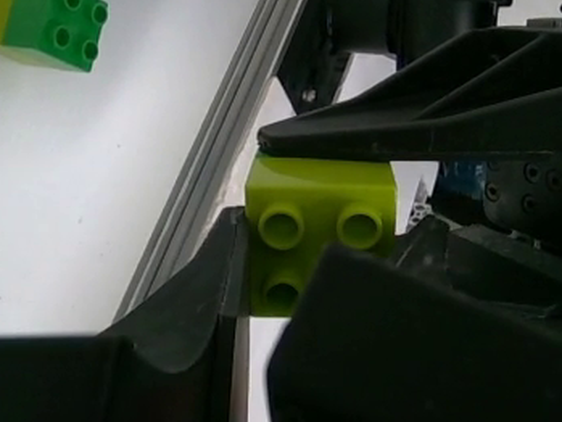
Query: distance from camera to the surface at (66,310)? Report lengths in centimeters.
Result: 33.6 cm or so.
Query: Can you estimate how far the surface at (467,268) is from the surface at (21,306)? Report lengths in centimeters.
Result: Approximately 22.6 cm.
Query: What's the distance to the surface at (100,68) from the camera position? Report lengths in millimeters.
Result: Depth: 322 mm.
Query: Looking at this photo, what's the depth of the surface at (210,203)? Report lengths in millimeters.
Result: The camera is 435 mm from the surface at (210,203).
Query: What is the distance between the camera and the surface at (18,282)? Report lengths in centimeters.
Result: It's about 30.4 cm away.
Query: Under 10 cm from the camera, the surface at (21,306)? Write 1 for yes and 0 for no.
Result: 0
